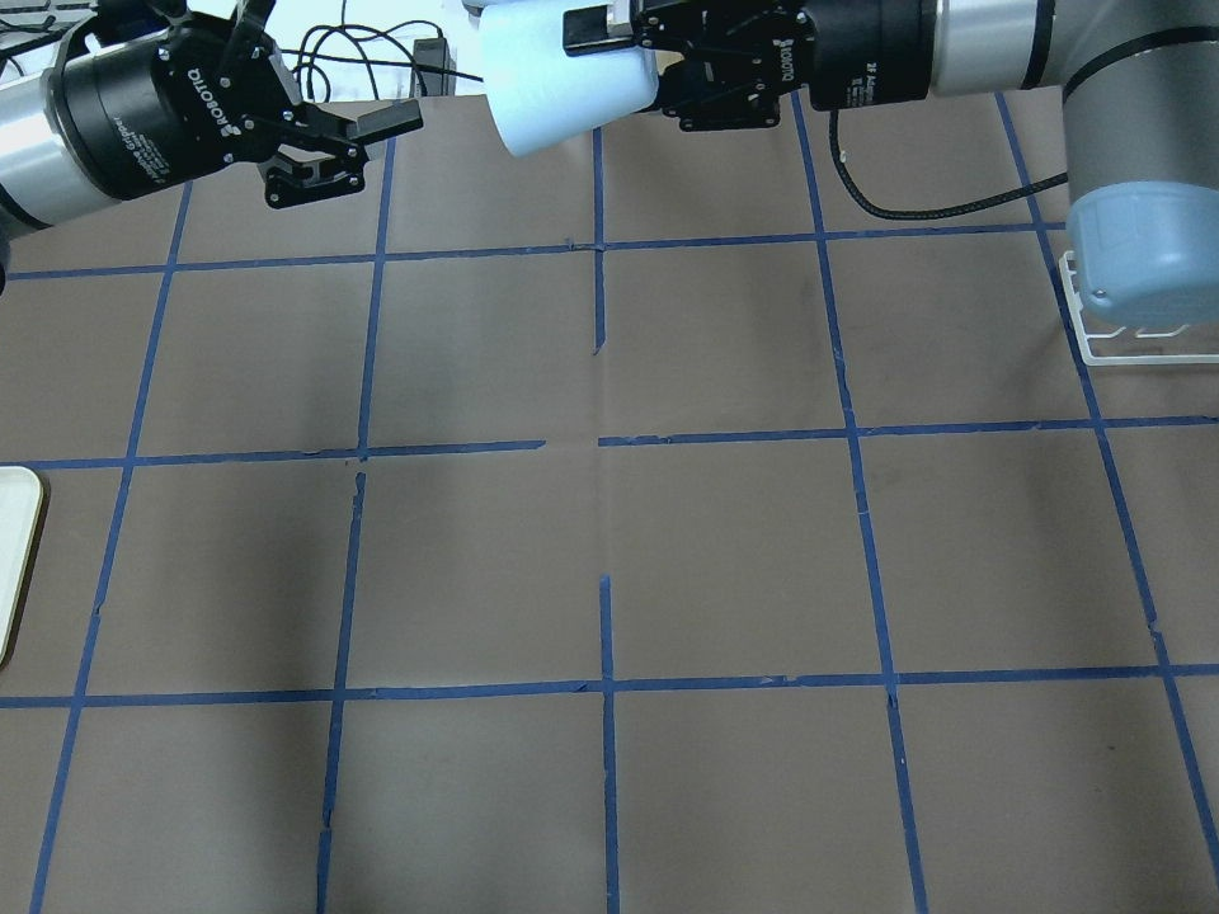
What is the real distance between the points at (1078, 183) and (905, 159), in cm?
66.1
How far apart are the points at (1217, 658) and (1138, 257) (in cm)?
57.4
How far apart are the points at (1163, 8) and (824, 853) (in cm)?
61.7
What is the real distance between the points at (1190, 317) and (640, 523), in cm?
50.9
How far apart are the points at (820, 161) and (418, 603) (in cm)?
66.7
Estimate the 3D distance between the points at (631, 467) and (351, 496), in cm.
27.8
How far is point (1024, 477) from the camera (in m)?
0.842
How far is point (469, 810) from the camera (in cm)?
74.7
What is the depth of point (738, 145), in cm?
103.4
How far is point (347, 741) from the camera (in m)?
0.776
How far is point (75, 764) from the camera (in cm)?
78.1
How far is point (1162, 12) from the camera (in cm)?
37.7
